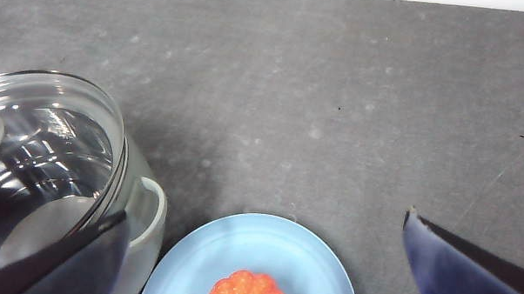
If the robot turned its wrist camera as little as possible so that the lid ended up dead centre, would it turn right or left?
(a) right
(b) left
(b)
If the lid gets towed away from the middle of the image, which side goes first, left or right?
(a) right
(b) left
(b)
